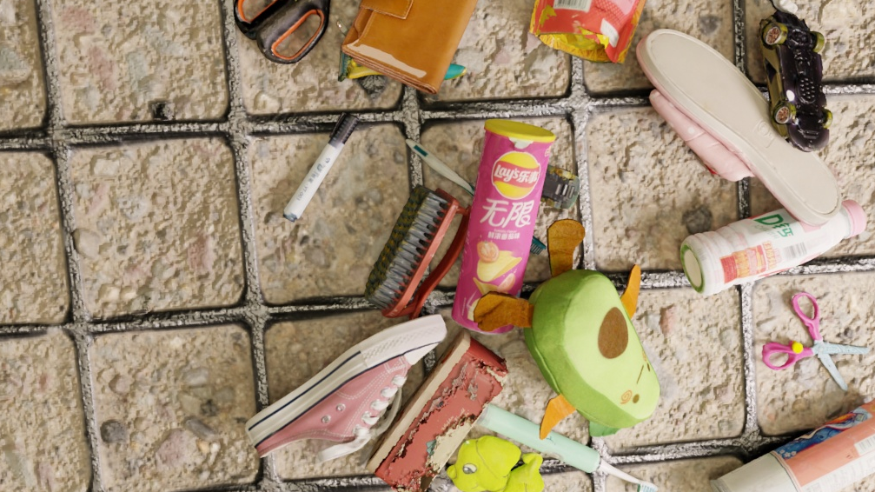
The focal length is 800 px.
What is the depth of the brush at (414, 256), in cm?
83.6
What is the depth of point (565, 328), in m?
0.78
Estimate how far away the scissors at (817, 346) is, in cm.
90.7
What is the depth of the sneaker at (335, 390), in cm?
82.2
